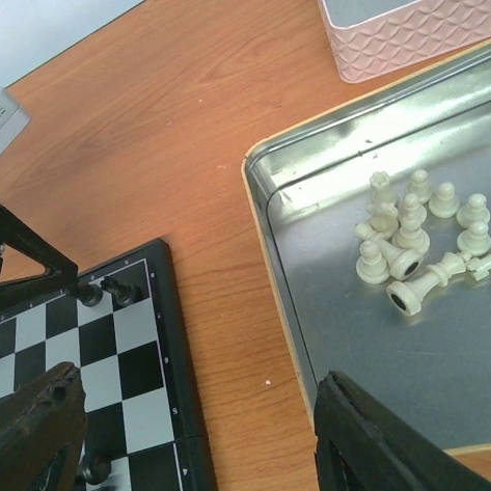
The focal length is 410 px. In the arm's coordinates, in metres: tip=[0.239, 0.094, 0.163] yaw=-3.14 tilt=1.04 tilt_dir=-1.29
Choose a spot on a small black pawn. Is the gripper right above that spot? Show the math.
Small black pawn: at (126, 293)
Spot straight below the gripper: (328, 429)
Error right in the image ≈ -0.121 m
Error up in the image ≈ 0.090 m
Image right, in the arm's axes = (cos(yaw), sin(yaw)) = (cos(-3.14), sin(-3.14)) = (-1.000, -0.002)
Image up, in the arm's axes = (-sin(yaw), cos(yaw)) = (0.002, -1.000)
Move = error right · image right + error up · image up = -0.121 · (-1.000, -0.002) + 0.090 · (0.002, -1.000) = (0.121, -0.090) m
Target = tip + move = (0.239, 0.094) + (0.121, -0.090) = (0.360, 0.004) m
Distance to move = √(0.121² + (-0.090)²) = 0.151 m
Lined up (within 0.02 m)? 0.151 ≥ 0.02, so no
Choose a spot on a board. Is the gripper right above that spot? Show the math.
Board: at (130, 352)
Spot straight below the gripper: (328, 429)
Error right in the image ≈ -0.121 m
Error up in the image ≈ 0.051 m
Image right, in the arm's axes = (cos(yaw), sin(yaw)) = (cos(-3.14), sin(-3.14)) = (-1.000, -0.002)
Image up, in the arm's axes = (-sin(yaw), cos(yaw)) = (0.002, -1.000)
Move = error right · image right + error up · image up = -0.121 · (-1.000, -0.002) + 0.051 · (0.002, -1.000) = (0.121, -0.051) m
Target = tip + move = (0.239, 0.094) + (0.121, -0.051) = (0.360, 0.043) m
Distance to move = √(0.121² + (-0.051)²) = 0.131 m
Lined up (within 0.02 m)? 0.131 ≥ 0.02, so no
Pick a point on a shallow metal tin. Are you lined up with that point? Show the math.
Shallow metal tin: at (448, 367)
Spot straight below the gripper: (328, 429)
Error right in the image ≈ 0.064 m
Error up in the image ≈ 0.027 m
Image right, in the arm's axes = (cos(yaw), sin(yaw)) = (cos(-3.14), sin(-3.14)) = (-1.000, -0.002)
Image up, in the arm's axes = (-sin(yaw), cos(yaw)) = (0.002, -1.000)
Move = error right · image right + error up · image up = 0.064 · (-1.000, -0.002) + 0.027 · (0.002, -1.000) = (-0.064, -0.027) m
Target = tip + move = (0.239, 0.094) + (-0.064, -0.027) = (0.175, 0.067) m
Distance to move = √((-0.064)² + (-0.027)²) = 0.069 m
Lined up (within 0.02 m)? 0.069 ≥ 0.02, so no
